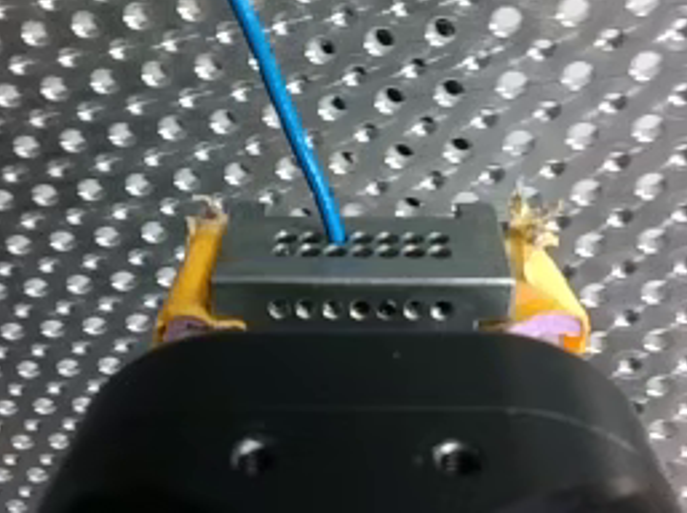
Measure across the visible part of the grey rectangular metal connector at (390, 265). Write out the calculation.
True span ≈ 4.3 cm
Edges: (217, 265), (506, 265)
Span in the image = 506 - 217 = 289 px
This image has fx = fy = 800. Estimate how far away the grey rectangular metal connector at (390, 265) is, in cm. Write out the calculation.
Depth = focal length * true span / span in the image = 800 * 4.3 / 289 = 11.9 cm
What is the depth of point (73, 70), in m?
0.285
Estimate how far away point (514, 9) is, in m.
0.246
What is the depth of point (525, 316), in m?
0.116
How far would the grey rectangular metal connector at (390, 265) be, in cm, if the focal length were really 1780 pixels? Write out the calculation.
Depth = focal length * true span / span in the image = 1780 * 4.3 / 289 = 26.5 cm
